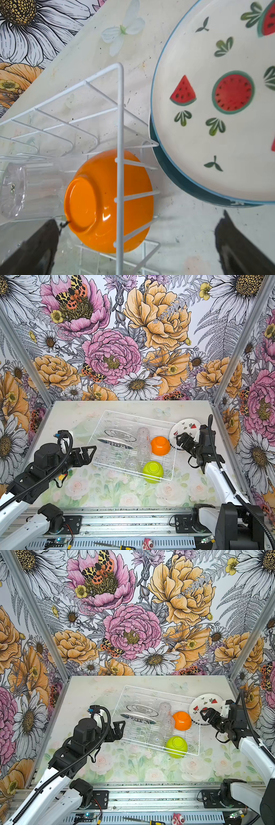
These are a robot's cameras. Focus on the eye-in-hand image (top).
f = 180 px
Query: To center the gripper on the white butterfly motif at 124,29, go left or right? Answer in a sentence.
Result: With respect to the fingers, the white butterfly motif at 124,29 is located on the left.
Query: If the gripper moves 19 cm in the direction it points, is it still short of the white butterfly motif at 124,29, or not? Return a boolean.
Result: True
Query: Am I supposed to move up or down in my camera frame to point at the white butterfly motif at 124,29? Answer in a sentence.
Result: In the wrist camera image, pointing straight at the white butterfly motif at 124,29 requires the gripper to move up.
